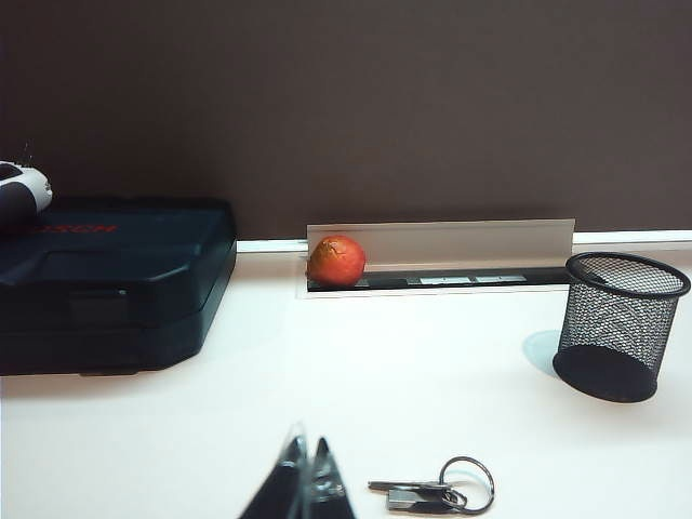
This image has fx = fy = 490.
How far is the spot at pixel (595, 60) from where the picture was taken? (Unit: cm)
62.7 centimetres
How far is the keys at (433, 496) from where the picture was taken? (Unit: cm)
30.7 centimetres
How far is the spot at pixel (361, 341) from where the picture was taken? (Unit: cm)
48.6 centimetres
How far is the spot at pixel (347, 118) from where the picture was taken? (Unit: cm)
63.1 centimetres
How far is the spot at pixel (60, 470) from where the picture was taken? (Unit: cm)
33.0 centimetres
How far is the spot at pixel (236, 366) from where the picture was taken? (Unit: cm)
44.5 centimetres
